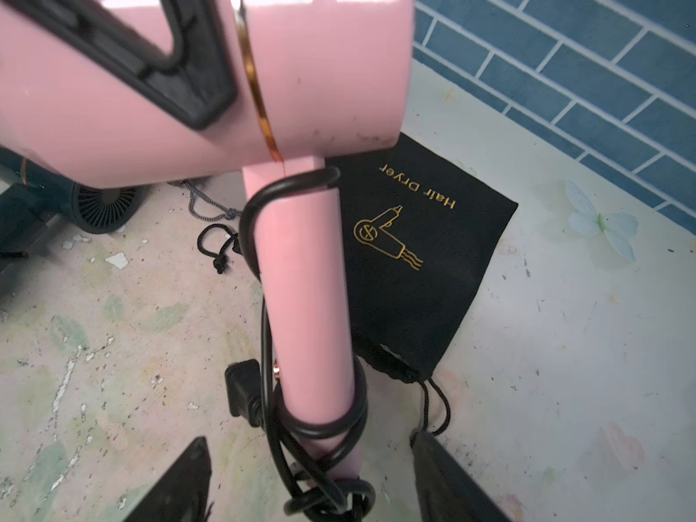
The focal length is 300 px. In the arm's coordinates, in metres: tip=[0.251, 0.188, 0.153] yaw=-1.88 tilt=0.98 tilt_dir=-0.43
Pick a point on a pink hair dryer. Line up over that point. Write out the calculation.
Pink hair dryer: at (125, 91)
Going straight down, the gripper lands at: (291, 447)
Error right in the image: about -0.059 m
Error up in the image: about 0.076 m
Image right, in the arm's axes = (cos(yaw), sin(yaw)) = (cos(-1.88), sin(-1.88)) = (-0.304, -0.953)
Image up, in the arm's axes = (-sin(yaw), cos(yaw)) = (0.953, -0.304)
Move = error right * image right + error up * image up = -0.059 * (-0.304, -0.953) + 0.076 * (0.953, -0.304) = (0.090, 0.033) m
New position = tip + move = (0.251, 0.188) + (0.090, 0.033) = (0.341, 0.221) m
Distance to move = sqrt(0.090^2 + 0.033^2) = 0.096 m
Already lined up (within 0.02 m)? 0.096 >= 0.02, so no
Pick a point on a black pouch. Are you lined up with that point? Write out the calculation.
Black pouch: at (426, 218)
Going straight down, the gripper lands at: (291, 447)
Error right in the image: about 0.151 m
Error up in the image: about 0.205 m
Image right, in the arm's axes = (cos(yaw), sin(yaw)) = (cos(-1.88), sin(-1.88)) = (-0.304, -0.953)
Image up, in the arm's axes = (-sin(yaw), cos(yaw)) = (0.953, -0.304)
Move = error right * image right + error up * image up = 0.151 * (-0.304, -0.953) + 0.205 * (0.953, -0.304) = (0.149, -0.206) m
New position = tip + move = (0.251, 0.188) + (0.149, -0.206) = (0.400, -0.018) m
Distance to move = sqrt(0.149^2 + (-0.206)^2) = 0.254 m
Lined up (within 0.02 m)? 0.254 >= 0.02, so no
